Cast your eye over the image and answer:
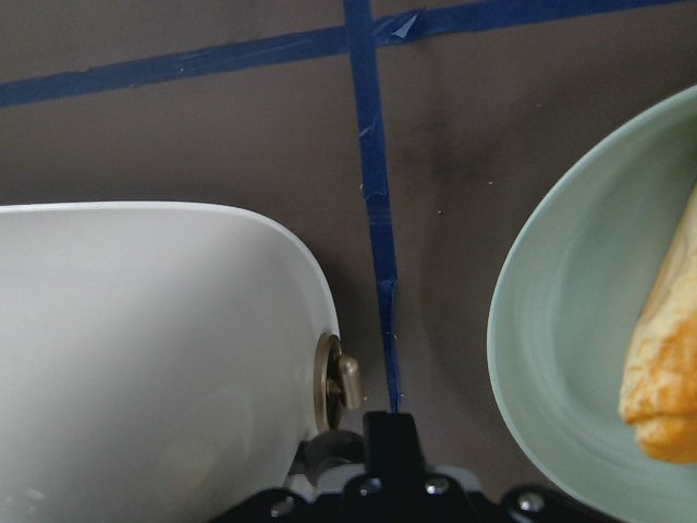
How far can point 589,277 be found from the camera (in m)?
0.207

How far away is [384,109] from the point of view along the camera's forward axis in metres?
0.199

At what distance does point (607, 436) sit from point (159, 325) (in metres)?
0.207

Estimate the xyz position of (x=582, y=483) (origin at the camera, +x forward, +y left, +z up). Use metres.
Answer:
(0.224, -0.101, -0.100)

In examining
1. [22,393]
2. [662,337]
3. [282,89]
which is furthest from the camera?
[282,89]

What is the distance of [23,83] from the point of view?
0.718 ft

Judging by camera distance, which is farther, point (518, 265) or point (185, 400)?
point (518, 265)

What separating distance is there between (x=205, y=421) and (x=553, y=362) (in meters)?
0.162

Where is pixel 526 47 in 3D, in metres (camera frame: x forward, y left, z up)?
(0.183, -0.062, 0.077)

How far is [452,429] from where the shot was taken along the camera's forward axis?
25.1 cm

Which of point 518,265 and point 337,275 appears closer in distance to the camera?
point 518,265

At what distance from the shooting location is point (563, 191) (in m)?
0.179

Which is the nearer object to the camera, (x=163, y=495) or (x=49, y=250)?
(x=163, y=495)

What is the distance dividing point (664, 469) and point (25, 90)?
13.19 inches

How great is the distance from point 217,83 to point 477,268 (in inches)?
5.26

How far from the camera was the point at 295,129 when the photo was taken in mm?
207

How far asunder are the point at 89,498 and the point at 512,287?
0.157m

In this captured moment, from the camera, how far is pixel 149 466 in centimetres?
10.1

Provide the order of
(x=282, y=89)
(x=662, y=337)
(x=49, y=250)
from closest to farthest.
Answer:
(x=49, y=250)
(x=662, y=337)
(x=282, y=89)

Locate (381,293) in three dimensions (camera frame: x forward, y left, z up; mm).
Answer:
(229, -12, -16)

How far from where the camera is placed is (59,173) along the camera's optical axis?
0.763ft

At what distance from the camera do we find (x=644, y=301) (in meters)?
0.207

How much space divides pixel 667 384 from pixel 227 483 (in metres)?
0.158
